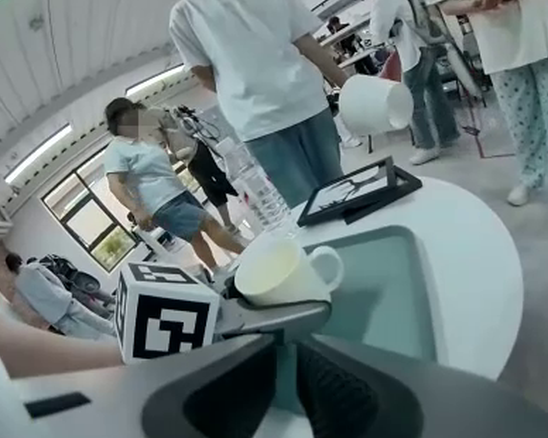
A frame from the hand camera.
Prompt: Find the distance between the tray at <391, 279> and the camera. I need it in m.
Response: 0.228 m

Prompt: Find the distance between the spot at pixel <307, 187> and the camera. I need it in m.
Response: 0.800 m

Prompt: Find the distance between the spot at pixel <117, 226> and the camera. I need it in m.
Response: 3.895 m

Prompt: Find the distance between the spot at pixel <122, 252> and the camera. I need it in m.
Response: 3.923 m

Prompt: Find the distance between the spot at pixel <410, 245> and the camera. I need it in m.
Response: 0.246 m

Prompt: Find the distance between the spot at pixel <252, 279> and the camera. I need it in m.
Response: 0.230 m

